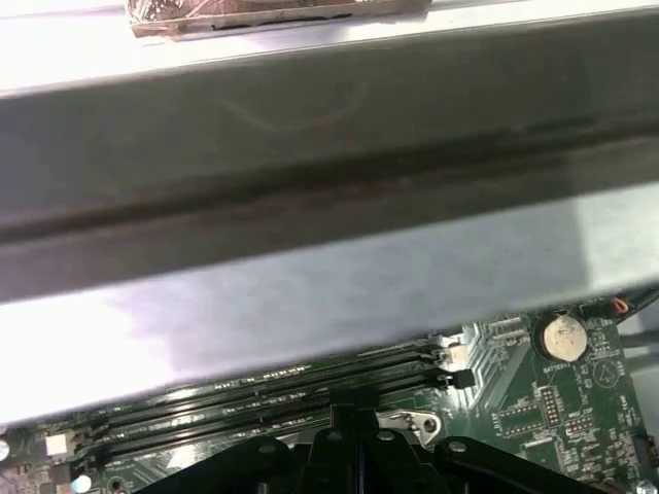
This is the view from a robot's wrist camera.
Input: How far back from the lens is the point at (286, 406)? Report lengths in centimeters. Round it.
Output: About 17 cm from the camera.
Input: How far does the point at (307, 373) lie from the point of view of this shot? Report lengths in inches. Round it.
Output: I'd estimate 7 in.
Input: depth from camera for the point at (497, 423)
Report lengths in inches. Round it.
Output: That's 7 in.
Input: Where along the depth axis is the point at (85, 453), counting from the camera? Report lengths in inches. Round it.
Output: Estimated at 6 in.
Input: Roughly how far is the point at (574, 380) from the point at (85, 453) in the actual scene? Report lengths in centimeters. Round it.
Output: Around 20 cm.
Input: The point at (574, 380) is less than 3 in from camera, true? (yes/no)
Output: no
